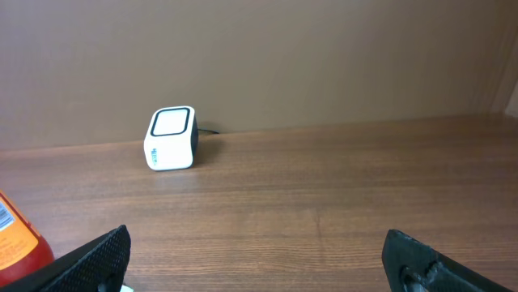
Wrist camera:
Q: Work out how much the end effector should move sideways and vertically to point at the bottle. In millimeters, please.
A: left 241 millimeters, down 142 millimeters
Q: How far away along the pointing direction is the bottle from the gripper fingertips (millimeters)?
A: approximately 127 millimeters
